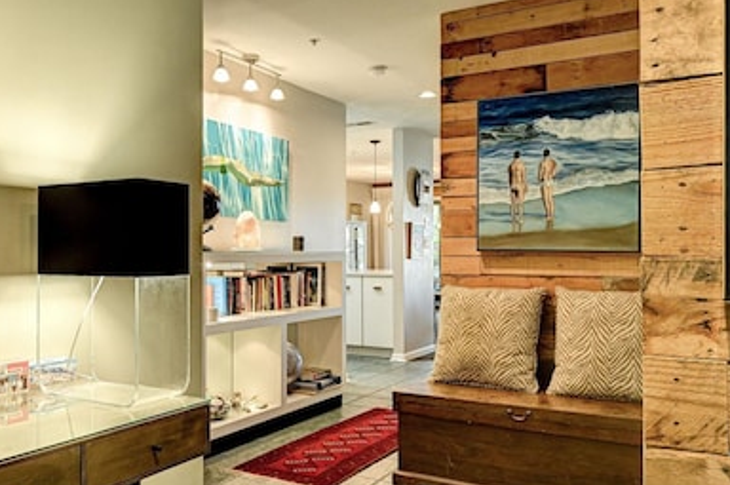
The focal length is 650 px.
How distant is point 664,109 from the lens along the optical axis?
1.15 meters

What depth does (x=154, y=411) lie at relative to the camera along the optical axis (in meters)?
1.66

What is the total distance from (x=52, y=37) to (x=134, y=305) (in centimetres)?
90

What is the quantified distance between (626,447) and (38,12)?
9.18ft

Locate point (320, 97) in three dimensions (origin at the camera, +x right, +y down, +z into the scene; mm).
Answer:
(-394, -1251, 5725)

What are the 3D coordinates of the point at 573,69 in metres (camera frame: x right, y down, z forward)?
(1.16, -0.96, 3.72)

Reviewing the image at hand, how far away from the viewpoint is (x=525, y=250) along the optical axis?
377cm

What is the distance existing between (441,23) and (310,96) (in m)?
1.79

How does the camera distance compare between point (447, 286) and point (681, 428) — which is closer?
point (681, 428)

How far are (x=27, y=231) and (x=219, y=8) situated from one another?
2317 millimetres

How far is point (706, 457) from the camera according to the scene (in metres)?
1.10

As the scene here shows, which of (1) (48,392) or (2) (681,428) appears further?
(1) (48,392)

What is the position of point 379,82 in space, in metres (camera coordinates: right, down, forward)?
(0.11, -1.29, 5.36)

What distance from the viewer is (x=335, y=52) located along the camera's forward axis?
4553 mm

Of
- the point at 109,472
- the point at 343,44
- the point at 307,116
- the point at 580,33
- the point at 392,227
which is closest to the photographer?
the point at 109,472

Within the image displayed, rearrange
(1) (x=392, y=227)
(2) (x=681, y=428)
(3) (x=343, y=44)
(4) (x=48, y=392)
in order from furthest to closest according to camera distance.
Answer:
(1) (x=392, y=227), (3) (x=343, y=44), (4) (x=48, y=392), (2) (x=681, y=428)

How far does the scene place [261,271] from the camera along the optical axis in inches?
188

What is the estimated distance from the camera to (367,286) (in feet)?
25.0

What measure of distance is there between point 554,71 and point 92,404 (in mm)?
3067

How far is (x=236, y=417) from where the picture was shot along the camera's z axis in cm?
417

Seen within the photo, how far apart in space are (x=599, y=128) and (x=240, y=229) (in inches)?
93.9

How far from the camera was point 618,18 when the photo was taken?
11.8 ft

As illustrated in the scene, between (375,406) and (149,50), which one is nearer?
(149,50)
